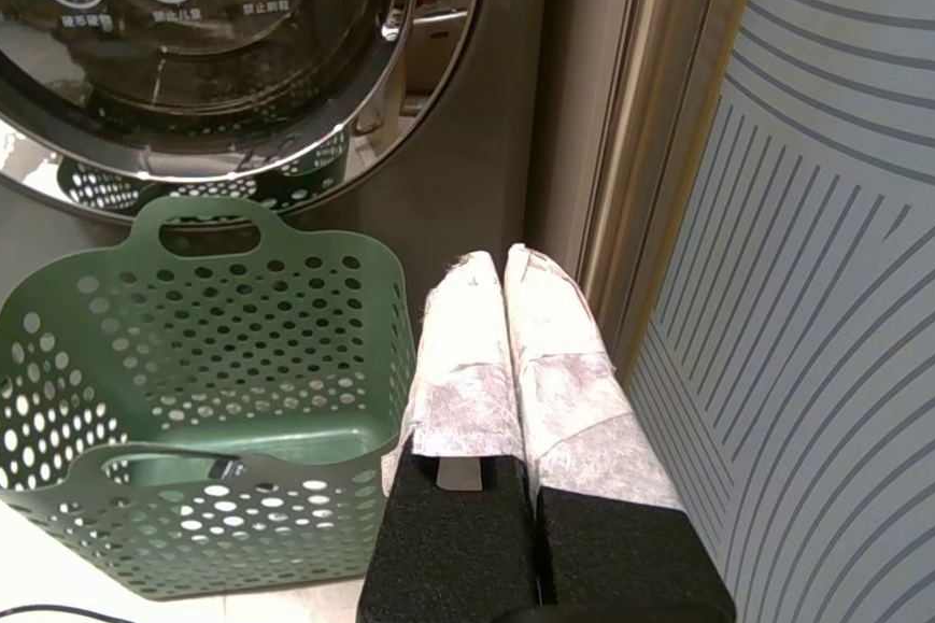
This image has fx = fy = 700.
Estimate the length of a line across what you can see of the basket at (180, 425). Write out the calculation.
Physical span ≈ 40.8 cm
Edges: (133, 591), (246, 200)
Apparent span = √((246 − 133)² + (591 − 200)²) = 407 px
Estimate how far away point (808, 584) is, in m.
0.333
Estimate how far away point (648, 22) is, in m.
0.347
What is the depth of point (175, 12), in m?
0.583
